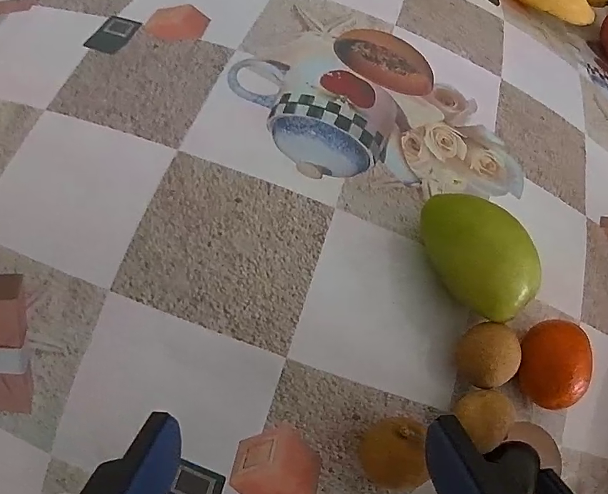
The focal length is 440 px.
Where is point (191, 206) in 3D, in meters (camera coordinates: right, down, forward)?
(-0.042, -0.015, 0.159)

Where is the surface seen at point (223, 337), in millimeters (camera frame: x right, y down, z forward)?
(-27, 30, 145)

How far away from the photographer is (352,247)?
0.17m

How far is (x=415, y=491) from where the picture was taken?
13.9 centimetres

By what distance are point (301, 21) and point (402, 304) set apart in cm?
14.9

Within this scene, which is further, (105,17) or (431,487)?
(105,17)

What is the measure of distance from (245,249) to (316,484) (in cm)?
8.6

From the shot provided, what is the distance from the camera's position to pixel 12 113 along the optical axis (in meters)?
0.16

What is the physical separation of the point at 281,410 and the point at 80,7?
0.22m

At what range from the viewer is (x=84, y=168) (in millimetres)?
155

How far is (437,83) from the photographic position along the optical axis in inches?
8.20

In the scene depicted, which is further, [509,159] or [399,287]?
[509,159]

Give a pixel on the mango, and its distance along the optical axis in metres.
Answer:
(481, 257), 0.143 metres

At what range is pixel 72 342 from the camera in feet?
0.44

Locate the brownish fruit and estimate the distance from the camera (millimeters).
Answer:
(394, 453), 124 millimeters

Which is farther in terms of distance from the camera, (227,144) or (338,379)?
(227,144)

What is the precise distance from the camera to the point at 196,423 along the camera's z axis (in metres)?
0.13

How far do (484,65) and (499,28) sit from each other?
4.8 centimetres

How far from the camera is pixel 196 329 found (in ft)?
0.47
